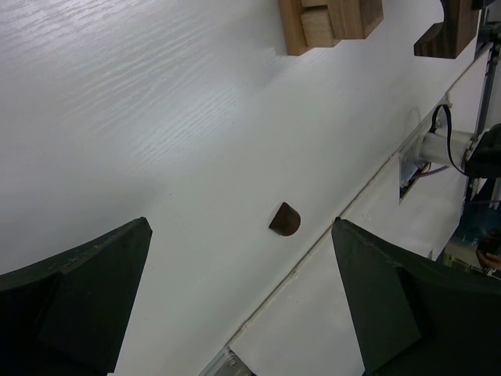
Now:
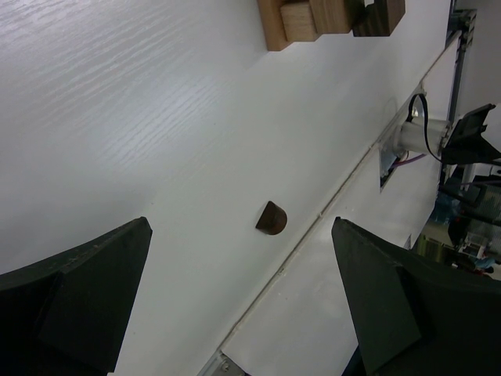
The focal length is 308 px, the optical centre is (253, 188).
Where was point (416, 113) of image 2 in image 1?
[439, 125]
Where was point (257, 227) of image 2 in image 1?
[270, 227]
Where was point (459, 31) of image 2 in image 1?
[491, 43]
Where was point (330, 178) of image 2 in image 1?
[347, 184]
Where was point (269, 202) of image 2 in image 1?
[283, 203]
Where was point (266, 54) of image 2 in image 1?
[286, 58]
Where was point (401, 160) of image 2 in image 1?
[423, 171]
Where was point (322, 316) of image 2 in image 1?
[334, 325]
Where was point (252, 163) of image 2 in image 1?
[268, 163]
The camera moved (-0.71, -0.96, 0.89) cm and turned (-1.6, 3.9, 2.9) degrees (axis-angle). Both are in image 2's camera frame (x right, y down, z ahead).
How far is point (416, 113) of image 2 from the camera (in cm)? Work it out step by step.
In image 1: (439, 125)
Lens distortion: small
With the camera's turn undone = (439, 125) rotated by (1.6, -3.9, -2.9) degrees = (409, 110)
Shift in x = 409 - 416 = -7 px, too small to triangulate
Depth ≈ 60.1 cm
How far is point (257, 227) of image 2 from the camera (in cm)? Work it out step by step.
In image 1: (270, 227)
Lens distortion: small
With the camera's turn undone = (270, 227) rotated by (1.6, -3.9, -2.9) degrees = (251, 218)
Shift in y = 218 - 227 = -9 px, too small to triangulate
Depth ≈ 34.8 cm
